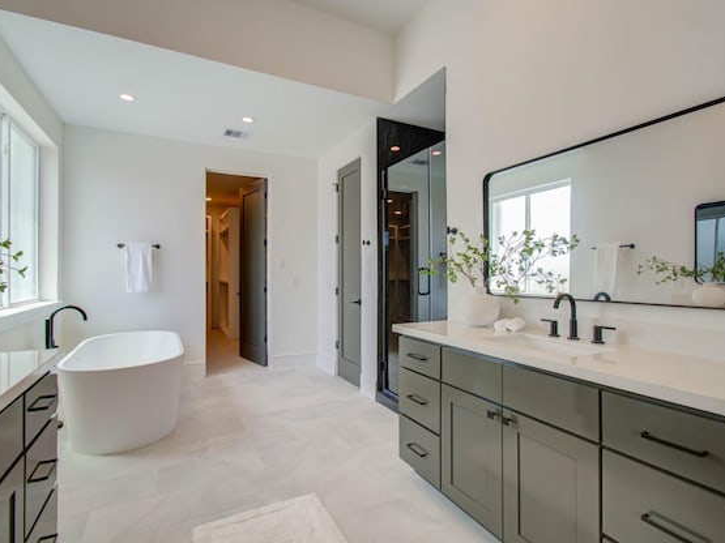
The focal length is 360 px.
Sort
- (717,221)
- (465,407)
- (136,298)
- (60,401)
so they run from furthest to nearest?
(136,298), (60,401), (465,407), (717,221)

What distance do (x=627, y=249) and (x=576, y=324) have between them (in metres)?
0.40

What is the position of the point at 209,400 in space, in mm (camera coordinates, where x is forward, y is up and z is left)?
(3363, -1238, 1478)

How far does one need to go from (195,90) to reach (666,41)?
2989 millimetres

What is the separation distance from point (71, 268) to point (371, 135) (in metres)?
3.34

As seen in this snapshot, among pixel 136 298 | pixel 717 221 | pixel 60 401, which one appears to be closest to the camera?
pixel 717 221

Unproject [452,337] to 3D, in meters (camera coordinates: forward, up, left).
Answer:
(1.80, -0.33, -0.44)

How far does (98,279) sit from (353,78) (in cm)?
325

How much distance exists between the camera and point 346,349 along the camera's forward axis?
4.08 metres

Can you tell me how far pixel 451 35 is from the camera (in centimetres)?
255

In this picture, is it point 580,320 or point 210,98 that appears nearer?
point 580,320

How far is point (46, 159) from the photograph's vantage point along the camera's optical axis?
328cm

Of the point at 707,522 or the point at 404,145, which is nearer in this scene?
the point at 707,522

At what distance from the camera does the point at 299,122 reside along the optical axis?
3549 millimetres

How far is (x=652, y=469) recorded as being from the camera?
105 cm

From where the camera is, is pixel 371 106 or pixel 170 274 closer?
pixel 371 106

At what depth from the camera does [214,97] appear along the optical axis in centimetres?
298

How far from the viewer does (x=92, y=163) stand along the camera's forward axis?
360cm

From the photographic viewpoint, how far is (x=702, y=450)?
0.95 metres

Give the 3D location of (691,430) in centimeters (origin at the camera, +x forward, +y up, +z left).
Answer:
(97, -42, -86)

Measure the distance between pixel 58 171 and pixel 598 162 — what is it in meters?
4.37

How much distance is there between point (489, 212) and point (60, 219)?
396 centimetres

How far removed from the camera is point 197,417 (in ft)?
9.73
